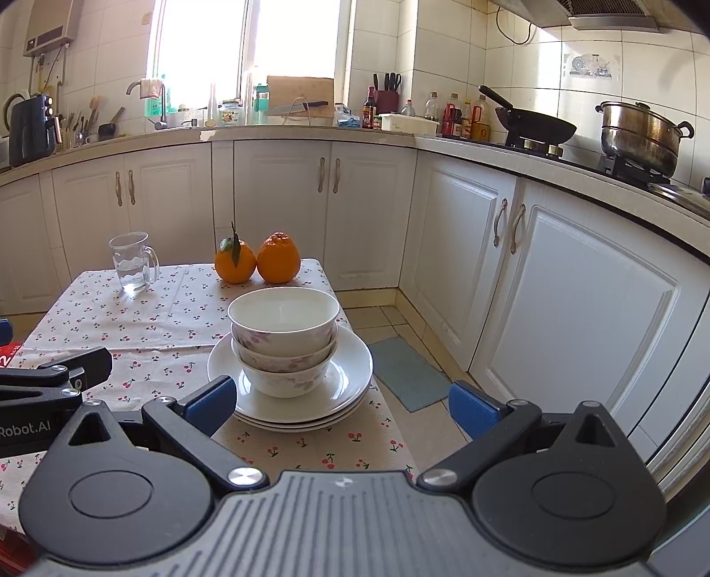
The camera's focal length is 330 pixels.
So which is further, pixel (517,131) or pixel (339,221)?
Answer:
pixel (339,221)
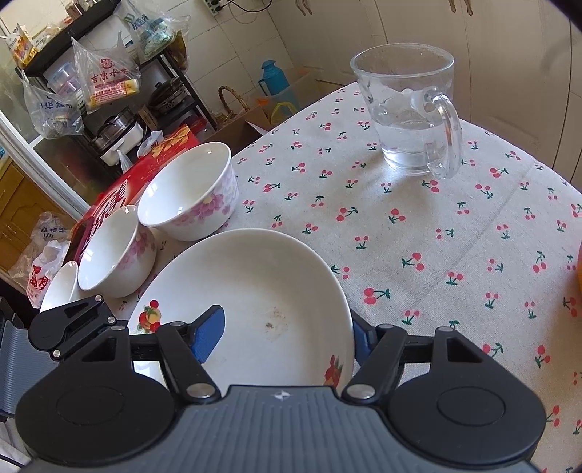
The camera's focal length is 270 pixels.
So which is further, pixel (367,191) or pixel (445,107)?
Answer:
pixel (367,191)
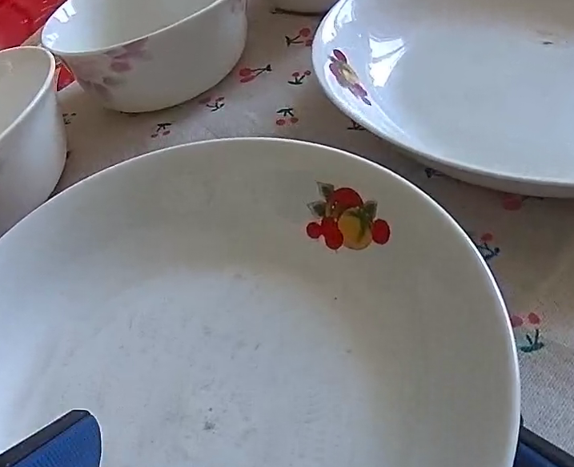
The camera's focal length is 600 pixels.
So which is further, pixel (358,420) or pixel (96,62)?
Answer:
pixel (96,62)
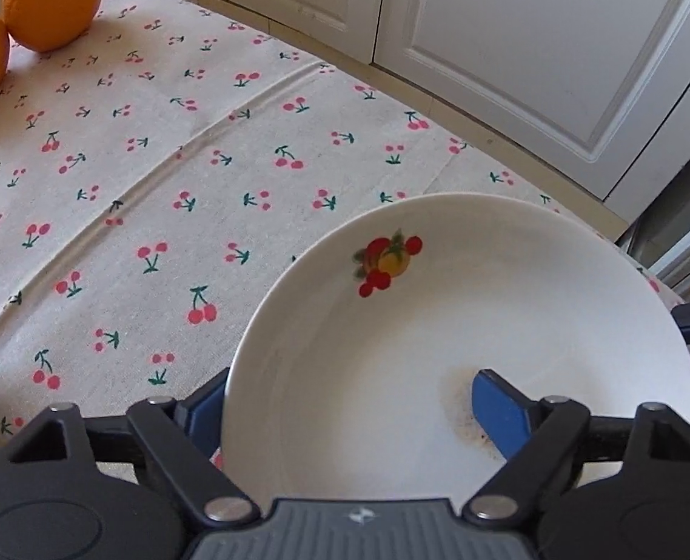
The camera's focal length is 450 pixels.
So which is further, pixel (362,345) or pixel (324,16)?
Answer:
pixel (324,16)
